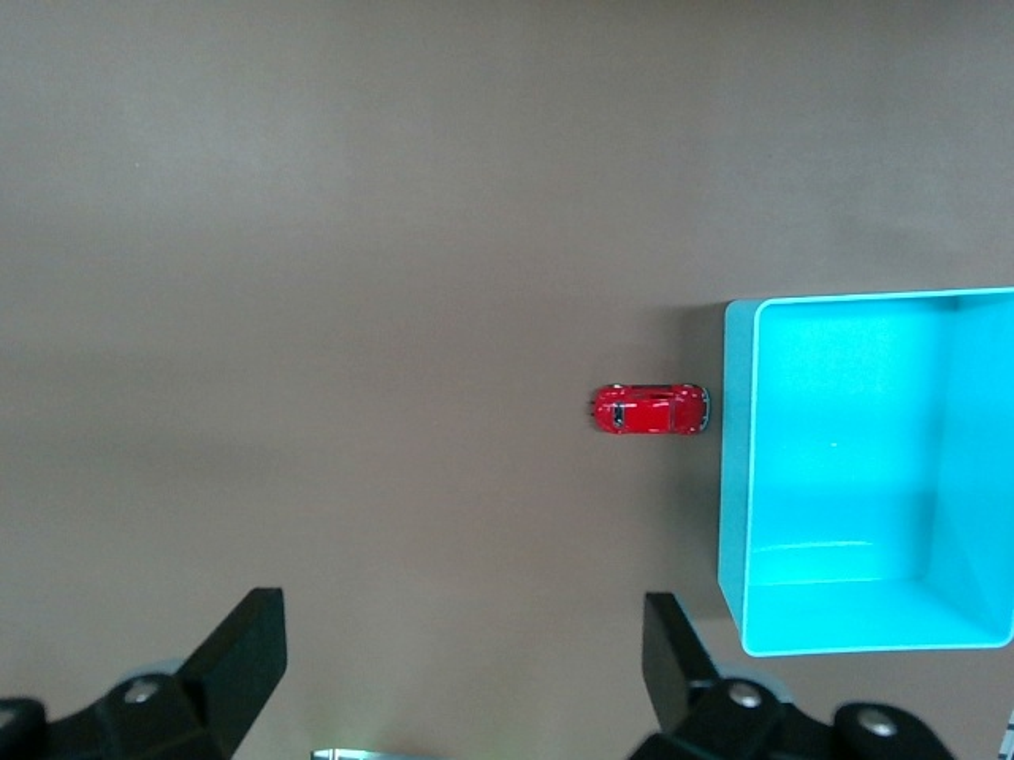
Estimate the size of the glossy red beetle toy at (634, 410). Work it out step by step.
Physical size: about 11.0 cm
Edges: (593, 410), (709, 410)
Apparent size = 709 - 593 = 116 px
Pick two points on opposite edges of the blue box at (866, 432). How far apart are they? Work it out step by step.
Physical size: about 32.5 cm
Edges: (866, 295), (866, 649)
Apparent size = 649 - 295 = 354 px
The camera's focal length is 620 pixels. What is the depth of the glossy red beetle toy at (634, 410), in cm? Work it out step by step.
Distance from the camera = focal length * physical size / apparent size = 620 * 11.0 / 116 = 58.8 cm
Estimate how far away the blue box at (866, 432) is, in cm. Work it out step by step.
Distance from the camera = focal length * physical size / apparent size = 620 * 32.5 / 354 = 56.9 cm
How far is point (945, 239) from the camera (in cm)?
56.4
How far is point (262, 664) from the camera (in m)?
0.136
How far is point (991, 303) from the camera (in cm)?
54.2
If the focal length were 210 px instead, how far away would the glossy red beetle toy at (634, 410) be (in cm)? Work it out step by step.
Distance from the camera = focal length * physical size / apparent size = 210 * 11.0 / 116 = 19.9 cm
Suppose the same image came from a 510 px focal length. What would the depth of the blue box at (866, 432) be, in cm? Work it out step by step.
Distance from the camera = focal length * physical size / apparent size = 510 * 32.5 / 354 = 46.8 cm
